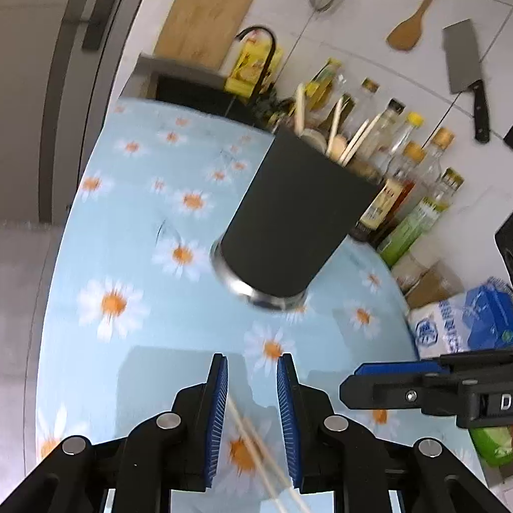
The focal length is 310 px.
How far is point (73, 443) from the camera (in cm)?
6.5
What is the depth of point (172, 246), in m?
0.318
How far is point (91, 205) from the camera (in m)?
0.306
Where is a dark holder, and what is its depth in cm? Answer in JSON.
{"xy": [301, 204], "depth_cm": 24.3}
